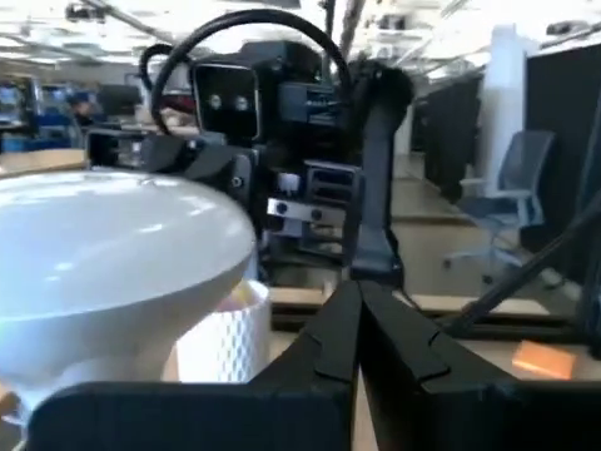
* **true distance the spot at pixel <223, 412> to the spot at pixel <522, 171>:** 136.0 inches
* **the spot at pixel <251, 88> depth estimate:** 9.1 inches
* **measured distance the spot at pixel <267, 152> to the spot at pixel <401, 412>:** 7.2 inches
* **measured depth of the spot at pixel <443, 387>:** 2.1 inches
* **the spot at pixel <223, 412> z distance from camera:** 1.4 inches
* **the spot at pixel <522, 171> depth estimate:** 118.2 inches
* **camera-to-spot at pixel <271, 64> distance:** 9.1 inches
